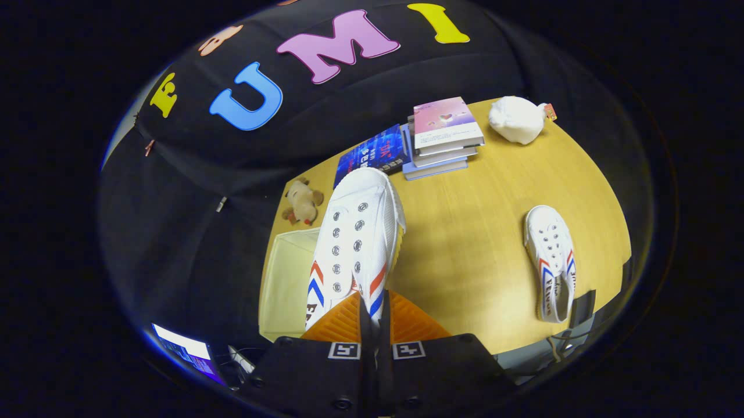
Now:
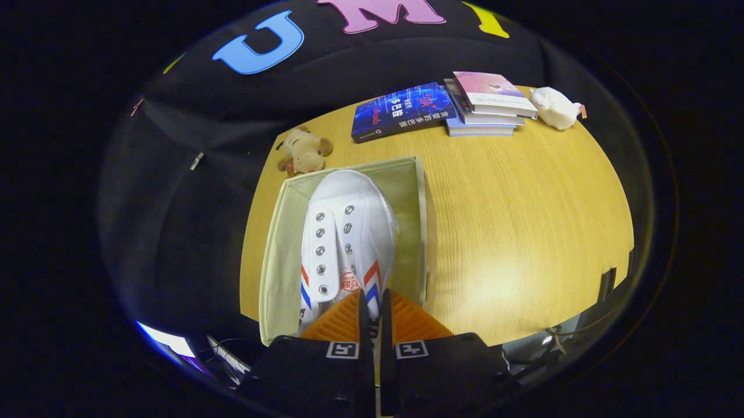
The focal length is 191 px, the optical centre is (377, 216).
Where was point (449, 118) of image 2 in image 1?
[404, 164]
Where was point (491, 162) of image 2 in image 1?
[441, 200]
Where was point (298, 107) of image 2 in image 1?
[298, 157]
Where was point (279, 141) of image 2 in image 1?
[287, 189]
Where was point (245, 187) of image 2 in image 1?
[265, 225]
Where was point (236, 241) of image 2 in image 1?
[260, 271]
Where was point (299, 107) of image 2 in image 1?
[298, 157]
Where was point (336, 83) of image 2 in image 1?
[323, 134]
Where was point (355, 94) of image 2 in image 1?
[341, 142]
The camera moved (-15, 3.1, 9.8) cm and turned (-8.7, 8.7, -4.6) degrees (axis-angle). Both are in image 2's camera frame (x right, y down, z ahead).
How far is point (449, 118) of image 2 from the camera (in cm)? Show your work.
In image 1: (404, 164)
Lens distortion: too large to triangulate
Depth by eye ≈ 36.3 cm
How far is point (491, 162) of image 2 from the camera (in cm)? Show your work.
In image 1: (441, 200)
Lens distortion: too large to triangulate
Depth by eye ≈ 33.2 cm
